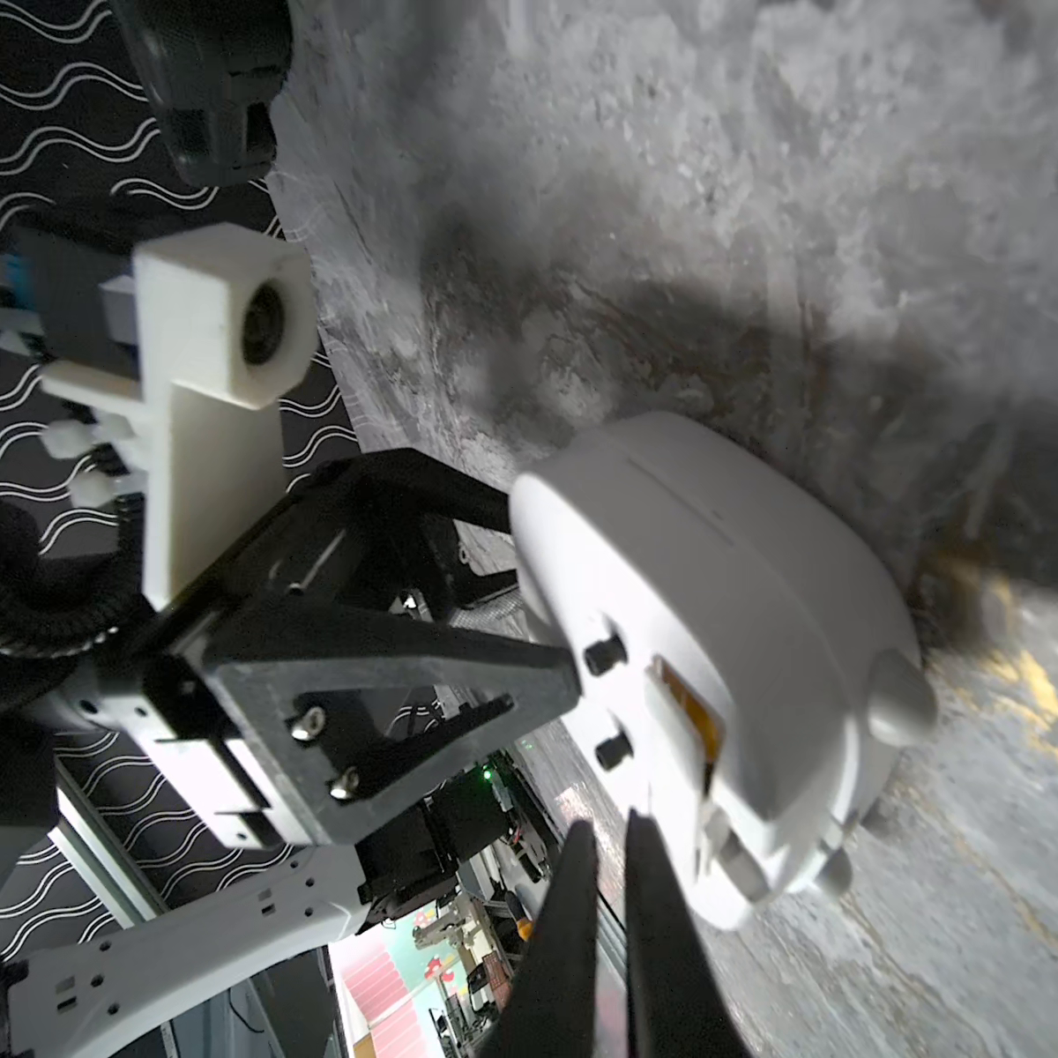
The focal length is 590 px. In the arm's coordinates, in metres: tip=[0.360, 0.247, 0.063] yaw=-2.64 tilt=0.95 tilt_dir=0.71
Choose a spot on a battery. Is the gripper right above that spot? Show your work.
Battery: at (690, 715)
Spot straight below the gripper: (692, 800)
Error right in the picture ≈ -0.006 m
Error up in the picture ≈ 0.012 m
Picture right, in the arm's axes = (cos(yaw), sin(yaw)) = (cos(-2.64), sin(-2.64)) = (-0.877, -0.481)
Picture up, in the arm's axes = (-sin(yaw), cos(yaw)) = (0.481, -0.877)
Move = error right × picture right + error up × picture up = -0.006 × (-0.877, -0.481) + 0.012 × (0.481, -0.877) = (0.011, -0.008) m
Goal = tip + move = (0.360, 0.247) + (0.011, -0.008) = (0.371, 0.239) m
Distance to move = √(0.011² + (-0.008)²) = 0.014 m
Lined up (within 0.02 m)? 0.014 < 0.02, so yes
